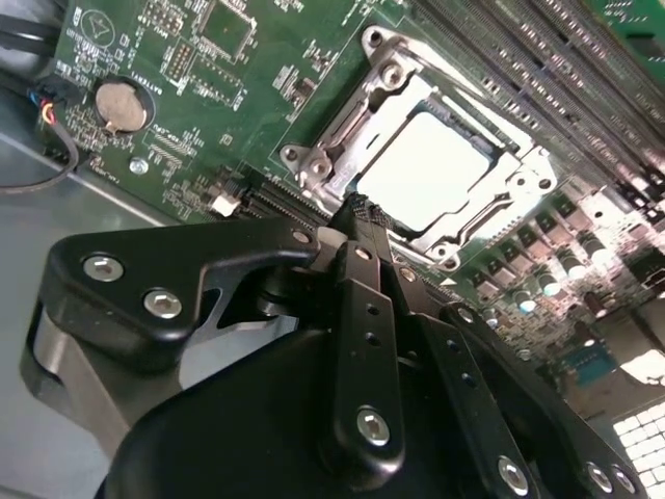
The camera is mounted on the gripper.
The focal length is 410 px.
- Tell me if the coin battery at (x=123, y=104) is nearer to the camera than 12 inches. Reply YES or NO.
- YES.
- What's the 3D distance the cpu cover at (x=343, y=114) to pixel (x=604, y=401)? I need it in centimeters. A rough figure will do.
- Roughly 21 centimeters.
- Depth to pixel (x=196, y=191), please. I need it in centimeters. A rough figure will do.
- About 19 centimeters.
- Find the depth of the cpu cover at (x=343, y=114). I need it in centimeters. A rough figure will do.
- Depth: 16 centimeters.
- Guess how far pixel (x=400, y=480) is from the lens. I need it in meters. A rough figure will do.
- 0.06 meters, roughly.
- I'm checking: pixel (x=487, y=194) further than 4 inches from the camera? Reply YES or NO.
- YES.
